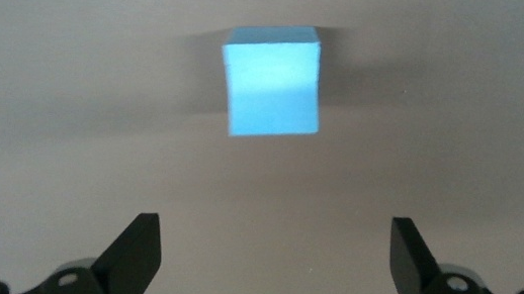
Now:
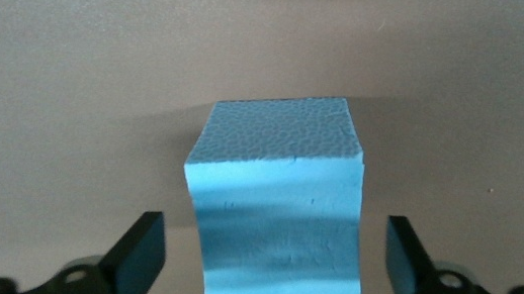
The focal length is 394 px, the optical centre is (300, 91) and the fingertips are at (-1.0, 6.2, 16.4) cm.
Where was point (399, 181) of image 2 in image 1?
[344, 82]
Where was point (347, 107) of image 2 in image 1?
[313, 29]
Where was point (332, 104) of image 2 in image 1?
[304, 28]
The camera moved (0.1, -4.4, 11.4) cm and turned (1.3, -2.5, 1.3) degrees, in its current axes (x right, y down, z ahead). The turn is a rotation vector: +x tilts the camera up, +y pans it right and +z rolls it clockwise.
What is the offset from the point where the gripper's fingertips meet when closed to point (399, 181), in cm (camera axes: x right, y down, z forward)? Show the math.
Match in image 1: (344, 82)
Lens distortion: small
With the camera's turn undone = (344, 82) rotated by (-1.3, 2.5, -1.3) degrees = (361, 90)
Parallax in y = 90 - 181 = -91 px
Pixels from centre = 90 - 91 = -1 px
Depth = (focal length * move down - pixels from centre * move ahead) / parallax = (394 * (-4.4) - (-1) * 11.4) / (-91) = (-1733.6 - (-11.4)) / (-91) = -1722.2 / (-91) = 18.9 cm
Right of the camera = (x - centre x) * depth / focal length = (399 - 300) * 18.9 / 394 = 4.7 cm
Down from the camera = (y - centre y) * depth / focal length = (181 - 91) * 18.9 / 394 = 4.3 cm
From the fingertips = (right, down, depth) - fingertips = (4.7, 4.3, 18.9) - (-1.0, 6.2, 16.4) = (5.7, -1.9, 2.5) cm
Between the fingers? no
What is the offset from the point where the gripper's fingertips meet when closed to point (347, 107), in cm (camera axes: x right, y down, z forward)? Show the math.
Match in image 1: (313, 29)
Lens distortion: small
With the camera's turn undone = (313, 29) rotated by (-1.3, 2.5, -1.3) degrees = (329, 38)
Parallax in y = 38 - 107 = -69 px
Pixels from centre = 38 - 91 = -53 px
Depth = (focal length * move down - pixels from centre * move ahead) / parallax = (394 * (-4.4) - (-53) * 11.4) / (-69) = (-1733.6 - (-604.2)) / (-69) = -1129.4 / (-69) = 16.4 cm
Right of the camera = (x - centre x) * depth / focal length = (347 - 300) * 16.4 / 394 = 2.0 cm
Down from the camera = (y - centre y) * depth / focal length = (107 - 91) * 16.4 / 394 = 0.7 cm
From the fingertips = (right, down, depth) - fingertips = (2.0, 0.7, 16.4) - (-1.0, 6.2, 16.4) = (3.0, -5.5, 0.0) cm
Between the fingers? no
